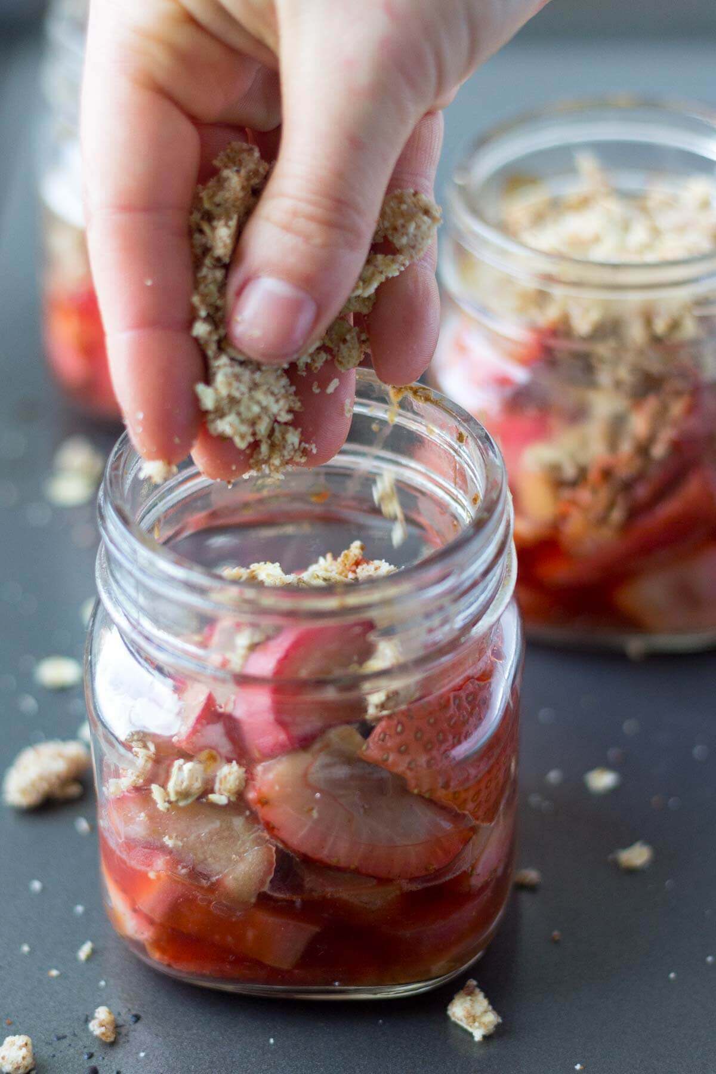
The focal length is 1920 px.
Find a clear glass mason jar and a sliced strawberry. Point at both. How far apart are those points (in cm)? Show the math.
Clear glass mason jar: at (310, 714), depth ≈ 29.9 cm
Sliced strawberry: at (352, 811), depth ≈ 29.9 cm
Offset in the image plane ≈ 1.7 cm
Depth offset = 29.9 − 29.9 = 0.0 cm
Distance = √(offset in the image plane² + depth offset²) = √(1.7² + 0.0²) = 1.7 cm
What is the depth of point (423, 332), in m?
0.315
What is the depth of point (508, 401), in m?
0.393
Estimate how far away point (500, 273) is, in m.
0.396
